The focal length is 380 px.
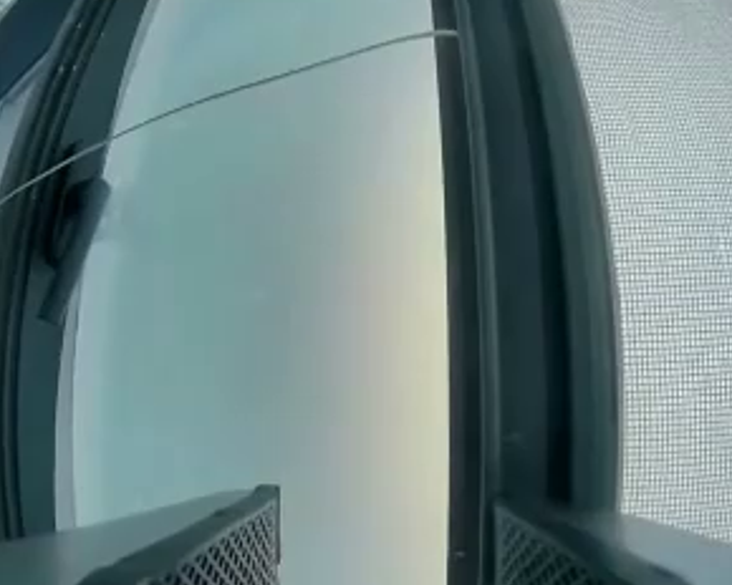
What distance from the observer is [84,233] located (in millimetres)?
266

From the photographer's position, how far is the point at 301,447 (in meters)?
0.200

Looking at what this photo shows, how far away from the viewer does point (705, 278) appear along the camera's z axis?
5.51 inches

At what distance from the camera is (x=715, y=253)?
139mm

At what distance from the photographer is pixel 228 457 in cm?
21.7

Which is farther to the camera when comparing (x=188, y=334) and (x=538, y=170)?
(x=188, y=334)

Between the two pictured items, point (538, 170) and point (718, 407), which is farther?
point (718, 407)

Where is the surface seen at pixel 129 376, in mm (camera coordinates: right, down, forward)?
(-181, 63, 263)

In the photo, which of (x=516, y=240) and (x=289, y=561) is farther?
(x=289, y=561)

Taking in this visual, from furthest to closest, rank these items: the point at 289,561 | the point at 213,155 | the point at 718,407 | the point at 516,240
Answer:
the point at 213,155
the point at 289,561
the point at 718,407
the point at 516,240

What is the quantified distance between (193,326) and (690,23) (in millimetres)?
371

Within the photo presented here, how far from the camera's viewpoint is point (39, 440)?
0.259 metres

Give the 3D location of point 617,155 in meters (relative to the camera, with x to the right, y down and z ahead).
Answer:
(0.126, -0.071, 0.165)

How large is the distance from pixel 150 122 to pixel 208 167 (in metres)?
0.115

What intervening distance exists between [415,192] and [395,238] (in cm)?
2.8

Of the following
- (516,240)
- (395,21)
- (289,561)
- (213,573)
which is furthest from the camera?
(395,21)

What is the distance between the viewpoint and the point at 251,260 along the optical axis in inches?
9.28

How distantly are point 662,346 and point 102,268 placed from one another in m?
0.400

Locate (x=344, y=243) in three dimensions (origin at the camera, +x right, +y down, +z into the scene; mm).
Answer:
(-12, -28, 212)

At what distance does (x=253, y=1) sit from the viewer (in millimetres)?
296

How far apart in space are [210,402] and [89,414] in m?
0.150

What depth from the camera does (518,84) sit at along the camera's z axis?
0.369ft

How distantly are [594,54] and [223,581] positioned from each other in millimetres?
280
